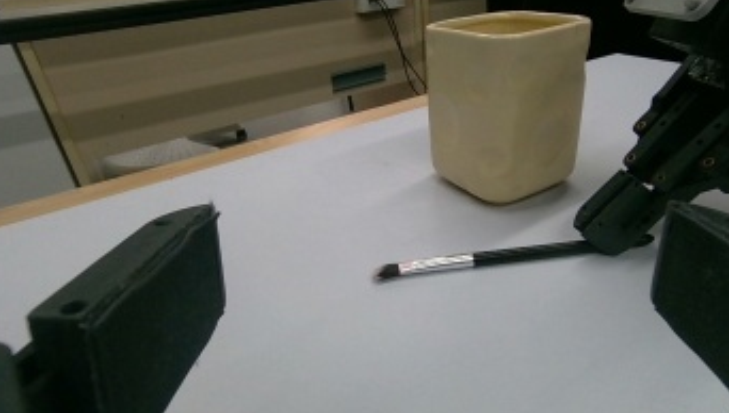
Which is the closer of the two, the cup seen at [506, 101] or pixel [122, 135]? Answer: The cup seen at [506, 101].
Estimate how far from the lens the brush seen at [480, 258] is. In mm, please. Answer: 250 millimetres.
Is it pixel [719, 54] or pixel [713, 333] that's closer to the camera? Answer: Pixel [713, 333].
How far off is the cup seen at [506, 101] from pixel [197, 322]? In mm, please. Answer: 223 millimetres.
